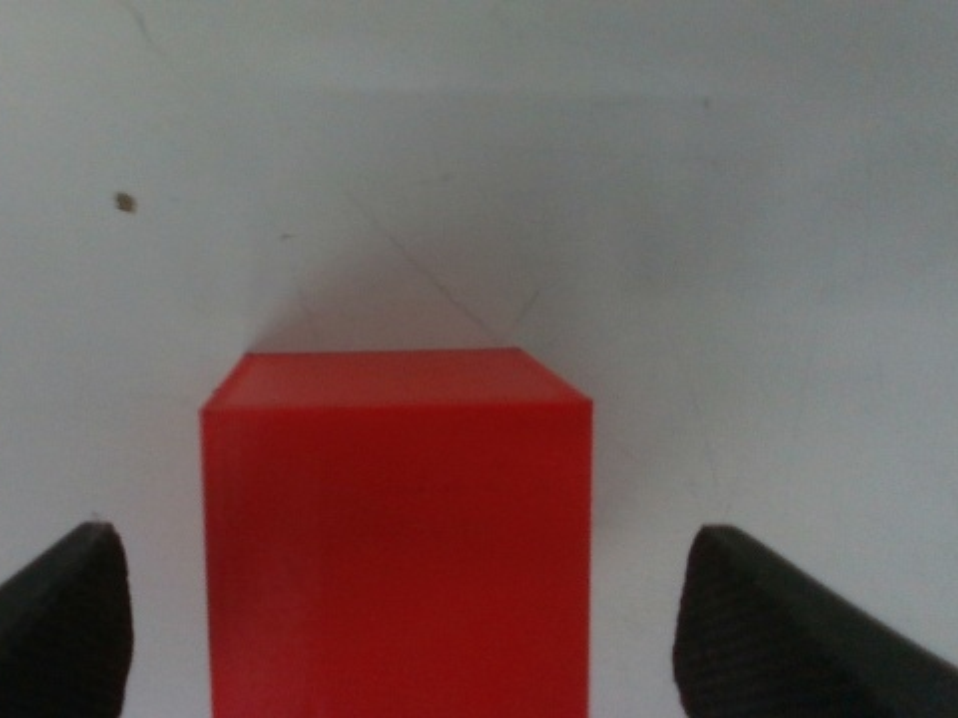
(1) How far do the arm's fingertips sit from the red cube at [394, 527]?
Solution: 0.9cm
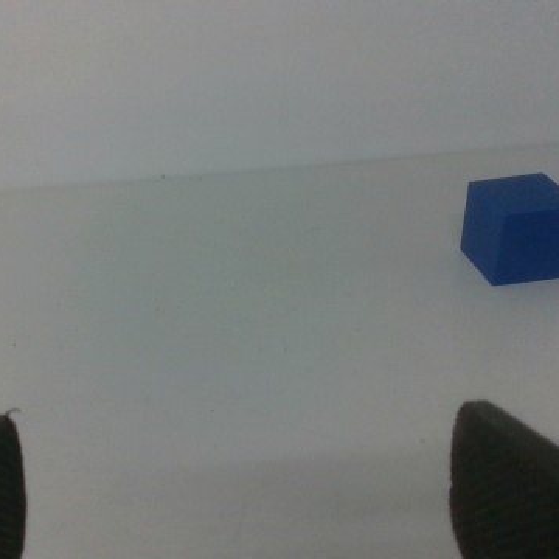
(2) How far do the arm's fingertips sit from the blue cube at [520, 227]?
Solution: 34.7cm
